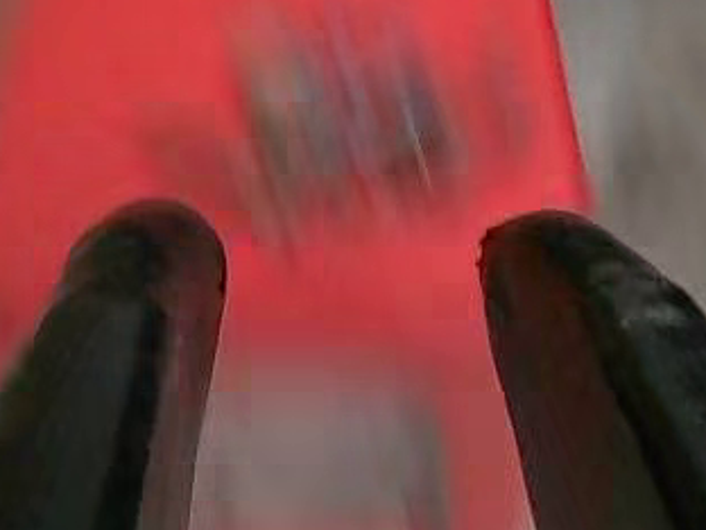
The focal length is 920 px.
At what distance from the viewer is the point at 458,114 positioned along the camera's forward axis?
0.375m

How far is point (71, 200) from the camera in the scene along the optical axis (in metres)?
0.361

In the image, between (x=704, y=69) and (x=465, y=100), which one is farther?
(x=704, y=69)

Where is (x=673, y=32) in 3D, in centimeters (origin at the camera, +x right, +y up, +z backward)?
(34.4, 25.0, -97.4)

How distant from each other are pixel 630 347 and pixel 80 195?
0.321 metres

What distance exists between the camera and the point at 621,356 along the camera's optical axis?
2.73 inches

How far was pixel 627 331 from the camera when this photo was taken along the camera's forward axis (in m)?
0.070

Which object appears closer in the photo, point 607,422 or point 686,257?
point 607,422

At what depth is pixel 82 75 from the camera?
393 millimetres

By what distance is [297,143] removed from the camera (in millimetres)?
368

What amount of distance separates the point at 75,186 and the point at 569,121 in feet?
0.669

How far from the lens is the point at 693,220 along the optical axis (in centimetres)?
87.1

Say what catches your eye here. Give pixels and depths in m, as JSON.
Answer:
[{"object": "blurred keys", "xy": [338, 109], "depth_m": 0.376}]

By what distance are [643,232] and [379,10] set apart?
53.4cm

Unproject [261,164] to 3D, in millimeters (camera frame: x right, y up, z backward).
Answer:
(-37, 41, -363)

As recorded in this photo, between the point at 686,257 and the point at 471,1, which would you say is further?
the point at 686,257

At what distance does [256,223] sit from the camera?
0.350 m

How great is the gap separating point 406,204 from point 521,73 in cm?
8.5
